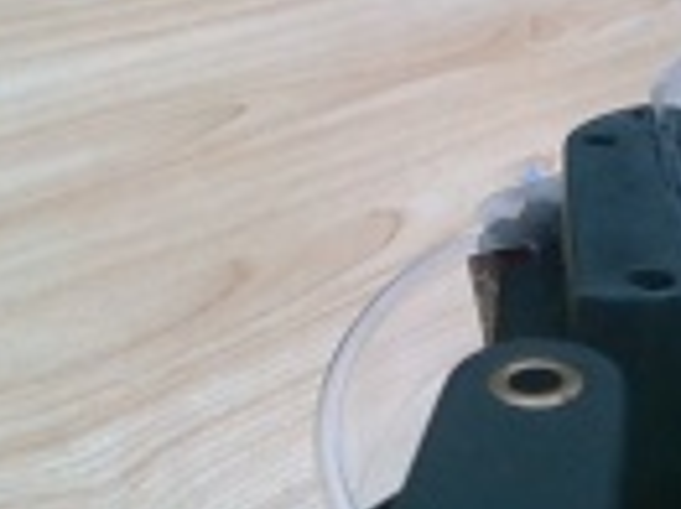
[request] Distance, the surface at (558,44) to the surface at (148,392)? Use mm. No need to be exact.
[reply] approx. 177 mm
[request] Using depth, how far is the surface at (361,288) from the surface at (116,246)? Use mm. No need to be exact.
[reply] approx. 62 mm
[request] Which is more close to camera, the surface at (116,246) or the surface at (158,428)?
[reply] the surface at (158,428)
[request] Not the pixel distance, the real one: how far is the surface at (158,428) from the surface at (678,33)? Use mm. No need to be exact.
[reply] approx. 215 mm
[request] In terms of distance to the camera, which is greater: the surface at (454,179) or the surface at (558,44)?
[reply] the surface at (558,44)
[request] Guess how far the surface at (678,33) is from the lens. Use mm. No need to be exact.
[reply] approx. 363 mm
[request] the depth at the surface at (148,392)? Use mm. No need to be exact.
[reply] approx. 263 mm
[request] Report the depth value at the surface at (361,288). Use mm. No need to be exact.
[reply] approx. 283 mm
